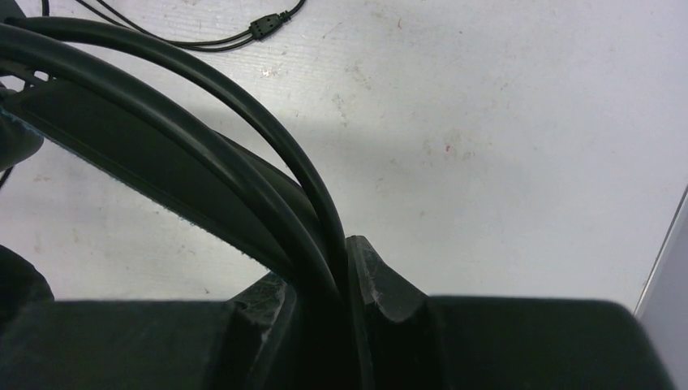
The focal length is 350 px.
Q: Is pixel <169, 202> less than 10 cm away from where the picture was taken? True or false?
A: True.
Q: Is pixel <480, 132> less than 20 cm away from where the picture was taken? True or false?
A: False.
Q: Is pixel <264, 100> less than 60 cm away from where the picture was taken? True or false?
A: True.
Q: Is pixel <206, 28> less than 15 cm away from where the picture was taken? True or false?
A: False.
Q: Is pixel <636, 210> less than 20 cm away from where the picture was taken? True or false?
A: False.
